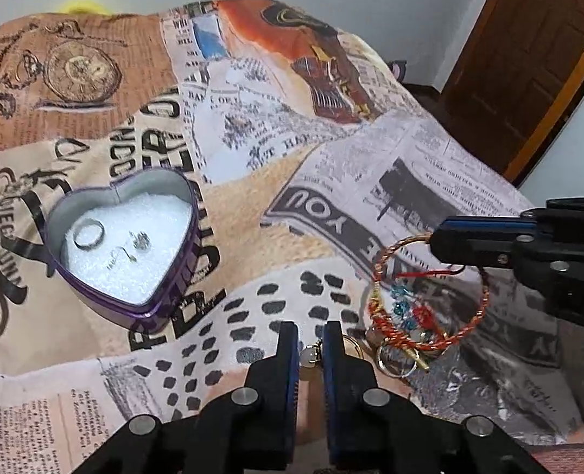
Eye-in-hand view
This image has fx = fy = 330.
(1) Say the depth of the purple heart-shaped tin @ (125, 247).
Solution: approx. 0.181 metres
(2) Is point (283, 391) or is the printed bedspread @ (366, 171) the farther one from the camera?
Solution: the printed bedspread @ (366, 171)
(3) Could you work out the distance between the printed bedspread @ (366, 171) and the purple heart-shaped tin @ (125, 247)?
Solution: approx. 0.179 metres
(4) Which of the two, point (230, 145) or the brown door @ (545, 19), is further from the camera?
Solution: the brown door @ (545, 19)
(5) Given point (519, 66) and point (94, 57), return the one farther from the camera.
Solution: point (519, 66)
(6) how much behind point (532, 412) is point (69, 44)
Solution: approx. 0.252 metres
